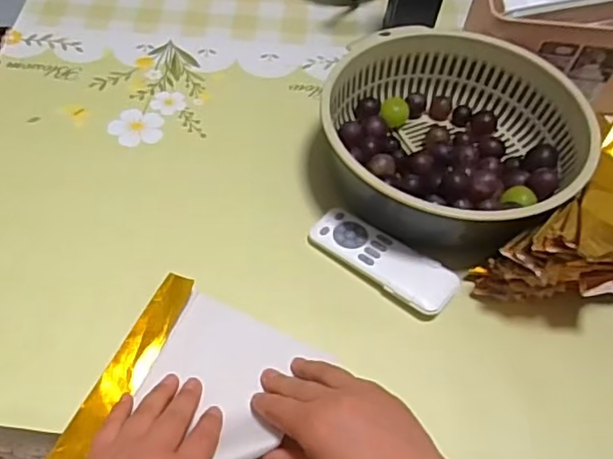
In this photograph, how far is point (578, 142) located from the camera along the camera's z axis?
55.1cm

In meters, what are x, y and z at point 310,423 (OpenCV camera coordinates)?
(0.001, 0.118, 0.360)

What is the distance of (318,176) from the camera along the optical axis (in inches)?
23.32

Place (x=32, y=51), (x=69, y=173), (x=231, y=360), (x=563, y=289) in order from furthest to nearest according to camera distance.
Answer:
1. (x=32, y=51)
2. (x=69, y=173)
3. (x=563, y=289)
4. (x=231, y=360)

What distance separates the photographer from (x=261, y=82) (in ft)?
2.188

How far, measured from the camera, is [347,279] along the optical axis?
53.7 cm

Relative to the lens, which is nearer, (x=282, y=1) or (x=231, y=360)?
(x=231, y=360)

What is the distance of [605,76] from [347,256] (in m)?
0.321

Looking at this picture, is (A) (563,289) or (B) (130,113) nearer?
(A) (563,289)

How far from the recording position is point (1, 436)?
43.3 centimetres

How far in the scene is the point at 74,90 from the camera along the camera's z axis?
2.077 feet

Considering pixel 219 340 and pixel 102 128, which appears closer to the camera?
pixel 219 340

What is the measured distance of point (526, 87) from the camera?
0.609 meters

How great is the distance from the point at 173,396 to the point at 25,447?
5.57 inches

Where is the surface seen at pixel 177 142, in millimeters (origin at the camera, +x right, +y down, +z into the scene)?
(-134, -88, 604)

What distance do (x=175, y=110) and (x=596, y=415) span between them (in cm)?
46.9

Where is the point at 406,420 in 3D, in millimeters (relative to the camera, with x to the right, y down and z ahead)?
(60, 121, 381)

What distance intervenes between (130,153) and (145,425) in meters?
0.304

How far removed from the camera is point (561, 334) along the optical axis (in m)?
0.509

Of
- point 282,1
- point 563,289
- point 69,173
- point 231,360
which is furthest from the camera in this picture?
point 282,1

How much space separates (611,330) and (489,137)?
20.7 centimetres

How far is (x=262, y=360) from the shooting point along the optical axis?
0.463m

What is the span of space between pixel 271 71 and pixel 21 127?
10.87 inches
